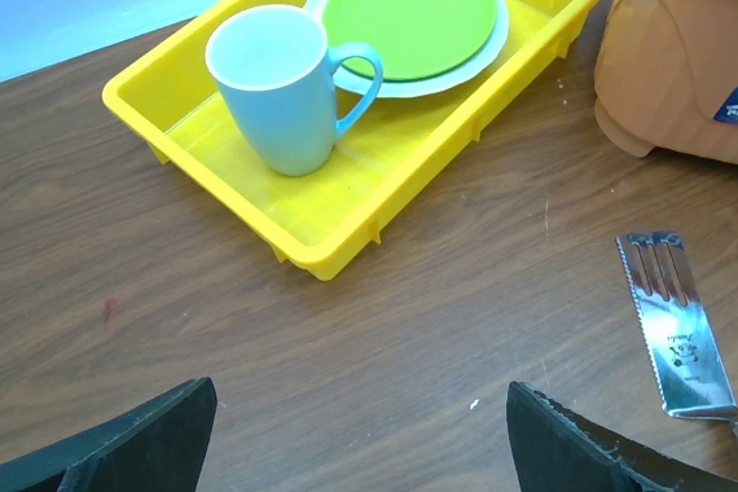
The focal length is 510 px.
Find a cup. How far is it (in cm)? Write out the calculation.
Pixel: (272, 65)
Edges: (219, 27), (348, 129)
Size in pixels = √((348 − 219)² + (129 − 27)²) = 164 px
True size ≈ 11.4 cm
Distance from the camera = focal length × true size ÷ size in pixels = 510 × 11.4 ÷ 164 = 35.5 cm
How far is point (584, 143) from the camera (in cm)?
41.7
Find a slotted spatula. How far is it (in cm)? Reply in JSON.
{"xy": [693, 382], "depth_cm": 33.6}
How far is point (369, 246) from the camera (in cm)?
39.2
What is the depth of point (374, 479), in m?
0.325
